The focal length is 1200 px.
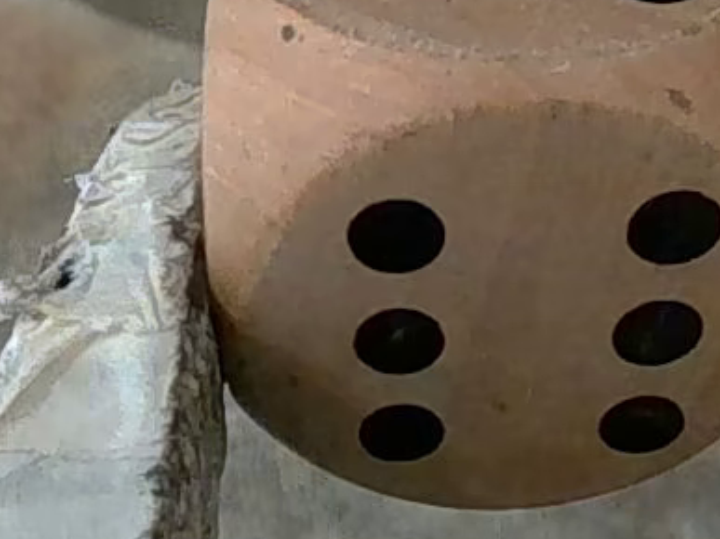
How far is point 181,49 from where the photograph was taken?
904mm

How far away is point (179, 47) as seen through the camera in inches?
35.61

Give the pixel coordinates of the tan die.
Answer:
(516,160)

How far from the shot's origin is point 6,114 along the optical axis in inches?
35.15

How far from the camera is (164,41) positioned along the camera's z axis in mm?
911

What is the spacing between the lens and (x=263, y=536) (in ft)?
2.366

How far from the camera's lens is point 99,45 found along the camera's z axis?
91.6cm

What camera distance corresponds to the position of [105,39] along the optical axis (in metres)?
0.917
